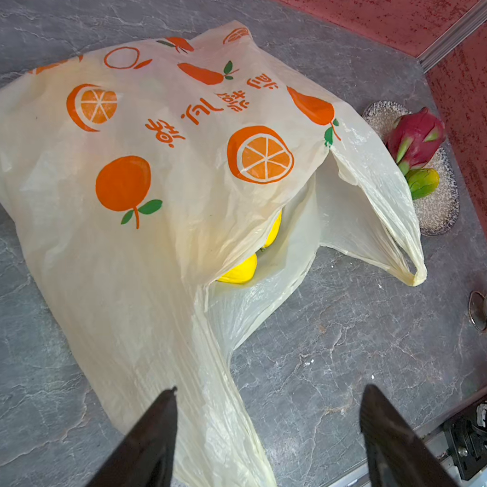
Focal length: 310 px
Question: How much up-down offset separates the plastic bag at (145, 151) from the TCP's approach line in the tool frame? Measure in centimetres. Round it. Format: JSON Positive means down.
Answer: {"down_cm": -3}

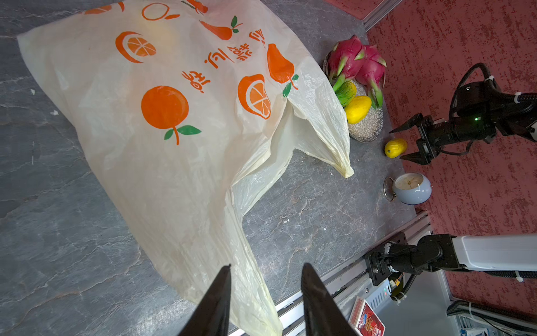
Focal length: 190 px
Question: How much up-down offset separates the plastic bag at (191, 90) from the TCP's approach line in the tool frame? Measure in centimetres. Round it. Format: JSON Count down as positive.
Answer: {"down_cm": -7}

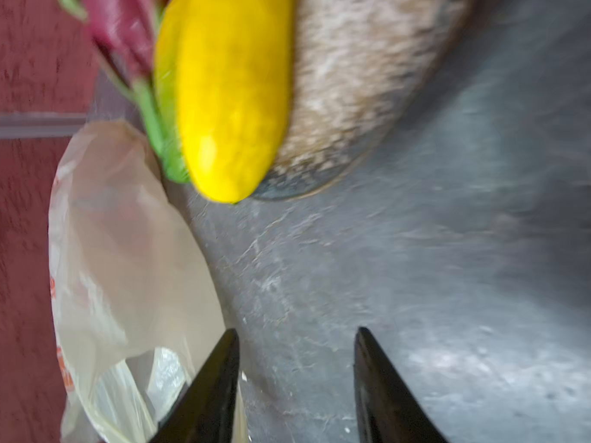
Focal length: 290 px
Question: How much up-down offset separates the small yellow fruit at (235, 34) from the TCP's approach line in the tool frame? Measure in centimetres. Round it. Format: JSON Positive means down.
Answer: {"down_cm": -9}

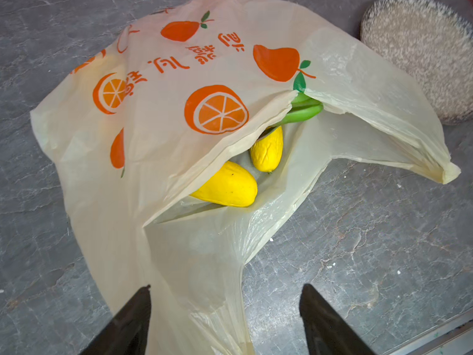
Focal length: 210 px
Question: How much up-down offset separates the plastic bag at (170, 103) from the TCP's approach line in the tool frame? Measure in centimetres. Round it. Format: JSON Count down as positive.
Answer: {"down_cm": -6}

